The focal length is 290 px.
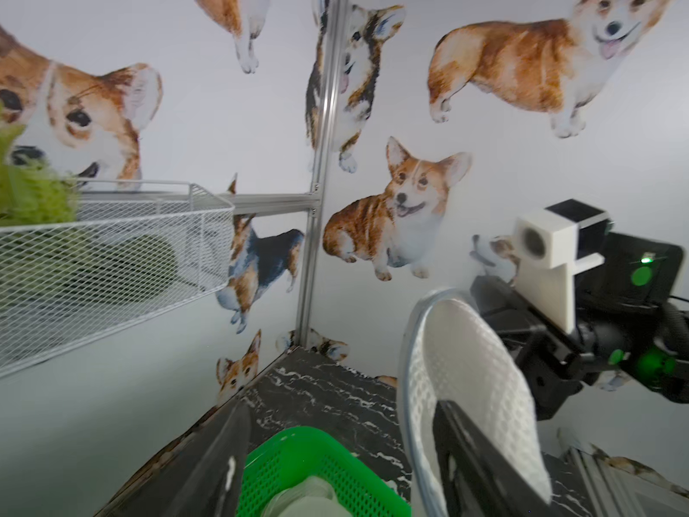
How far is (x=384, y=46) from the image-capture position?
695mm

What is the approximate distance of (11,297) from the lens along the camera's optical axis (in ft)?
0.668

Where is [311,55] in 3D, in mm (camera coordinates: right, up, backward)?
(-78, 447, -671)

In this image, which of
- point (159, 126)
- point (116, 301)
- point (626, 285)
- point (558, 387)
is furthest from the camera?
point (159, 126)

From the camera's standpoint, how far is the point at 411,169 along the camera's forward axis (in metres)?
0.722

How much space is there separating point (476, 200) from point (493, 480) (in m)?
0.694

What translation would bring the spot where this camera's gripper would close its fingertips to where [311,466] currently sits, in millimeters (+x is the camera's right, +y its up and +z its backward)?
(-55, -277, -393)

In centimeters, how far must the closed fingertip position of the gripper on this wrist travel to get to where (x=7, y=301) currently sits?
26.1

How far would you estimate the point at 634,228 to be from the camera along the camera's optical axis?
22.16 inches

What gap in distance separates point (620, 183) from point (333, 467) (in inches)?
28.30

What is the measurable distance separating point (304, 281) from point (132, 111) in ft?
1.929

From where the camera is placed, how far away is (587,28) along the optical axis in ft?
1.768

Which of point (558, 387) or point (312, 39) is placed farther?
point (312, 39)

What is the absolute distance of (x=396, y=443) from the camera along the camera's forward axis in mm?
616

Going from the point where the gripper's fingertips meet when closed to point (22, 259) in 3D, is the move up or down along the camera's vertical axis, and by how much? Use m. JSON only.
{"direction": "up", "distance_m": 0.048}

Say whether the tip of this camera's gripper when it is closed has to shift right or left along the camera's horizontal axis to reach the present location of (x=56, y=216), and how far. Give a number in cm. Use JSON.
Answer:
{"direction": "left", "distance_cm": 20.8}

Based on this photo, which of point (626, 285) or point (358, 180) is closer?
point (626, 285)

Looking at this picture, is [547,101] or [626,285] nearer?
[626,285]

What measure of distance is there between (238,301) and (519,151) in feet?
2.246

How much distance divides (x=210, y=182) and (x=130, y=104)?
156mm

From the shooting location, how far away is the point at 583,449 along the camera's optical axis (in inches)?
26.87

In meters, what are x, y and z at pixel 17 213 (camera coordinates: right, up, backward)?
(-0.214, 0.027, -0.186)

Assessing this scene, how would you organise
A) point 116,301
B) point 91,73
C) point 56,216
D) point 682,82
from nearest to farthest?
point 56,216
point 116,301
point 91,73
point 682,82

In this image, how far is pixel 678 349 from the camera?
0.816 ft

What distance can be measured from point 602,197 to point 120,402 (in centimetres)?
92.0

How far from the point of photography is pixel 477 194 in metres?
0.672

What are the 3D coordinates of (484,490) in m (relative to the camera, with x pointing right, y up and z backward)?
(0.030, -0.047, -0.063)
